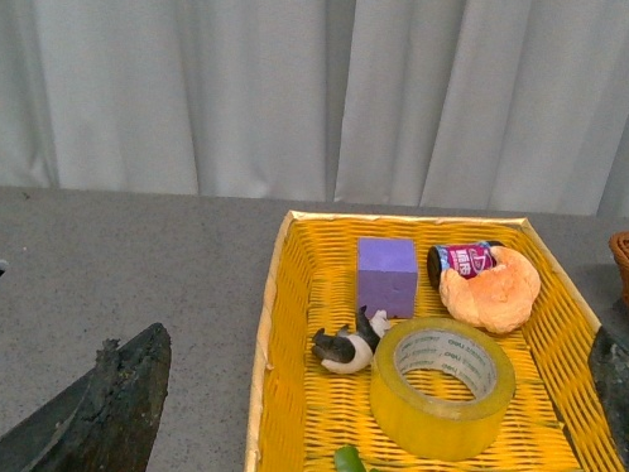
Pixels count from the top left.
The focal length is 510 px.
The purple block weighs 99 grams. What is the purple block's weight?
99 grams
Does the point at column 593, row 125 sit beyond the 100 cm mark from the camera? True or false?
false
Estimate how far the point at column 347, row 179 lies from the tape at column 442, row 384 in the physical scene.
34.4 cm
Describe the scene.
A yellow woven basket sits on a grey speckled surface in front of a pale curtain. Inside it are a roll of tape, a purple block, a small black and white animal figure, a dark cylinder with a colourful label, a soft orange item and something green near the bottom edge. Dark gripper fingers show at the left and right sides.
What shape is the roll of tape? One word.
Ring
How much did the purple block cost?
Can't tell from the photo.
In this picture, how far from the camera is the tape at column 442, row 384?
44.0 cm
